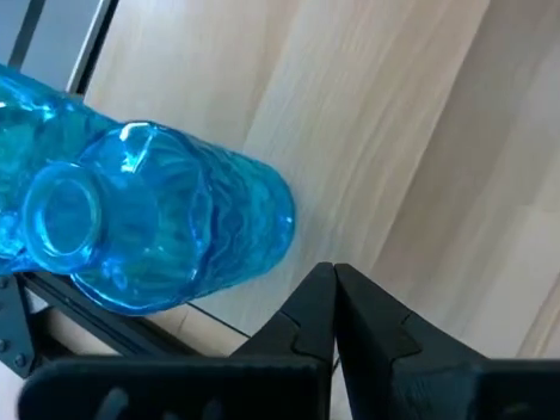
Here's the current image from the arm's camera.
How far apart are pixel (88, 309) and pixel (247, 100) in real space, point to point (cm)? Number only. 17.5
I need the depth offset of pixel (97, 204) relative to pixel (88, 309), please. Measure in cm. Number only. -15.9
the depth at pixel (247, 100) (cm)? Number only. 20.3
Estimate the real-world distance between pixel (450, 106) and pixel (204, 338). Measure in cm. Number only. 20.4
